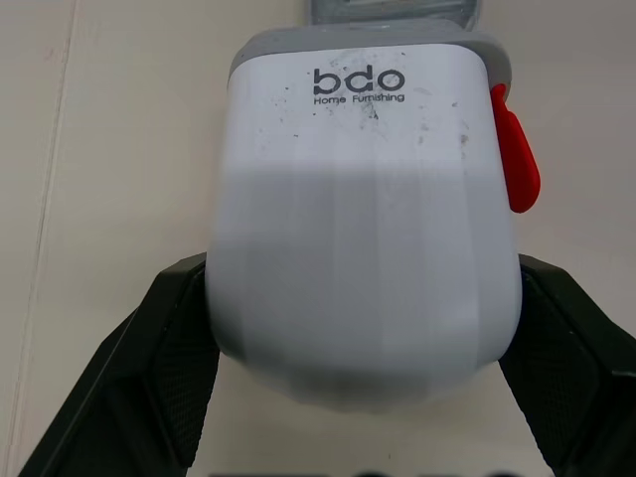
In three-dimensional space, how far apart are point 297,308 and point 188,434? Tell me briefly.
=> Between point 297,308 and point 188,434, the distance is 31 mm.
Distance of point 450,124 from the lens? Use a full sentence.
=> The distance between the camera and point 450,124 comes out to 77 mm.
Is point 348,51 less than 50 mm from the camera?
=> No.
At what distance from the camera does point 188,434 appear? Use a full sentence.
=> The distance between the camera and point 188,434 comes out to 70 mm.
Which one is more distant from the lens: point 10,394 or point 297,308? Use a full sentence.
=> Measured from the camera, the farther of point 10,394 and point 297,308 is point 10,394.
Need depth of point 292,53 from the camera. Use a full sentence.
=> Seen from the camera, point 292,53 lies at a depth of 86 mm.
